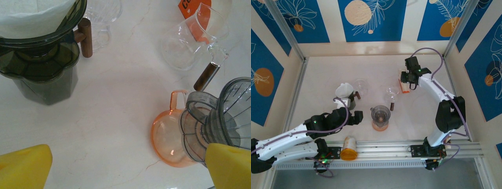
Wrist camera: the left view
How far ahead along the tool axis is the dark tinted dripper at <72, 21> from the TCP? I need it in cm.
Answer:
6.8 cm
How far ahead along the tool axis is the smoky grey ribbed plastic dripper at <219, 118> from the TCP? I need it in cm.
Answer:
5.2 cm
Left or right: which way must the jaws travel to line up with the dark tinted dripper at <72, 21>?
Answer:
left
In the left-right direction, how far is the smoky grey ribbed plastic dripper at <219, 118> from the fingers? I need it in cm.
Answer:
8.7 cm right
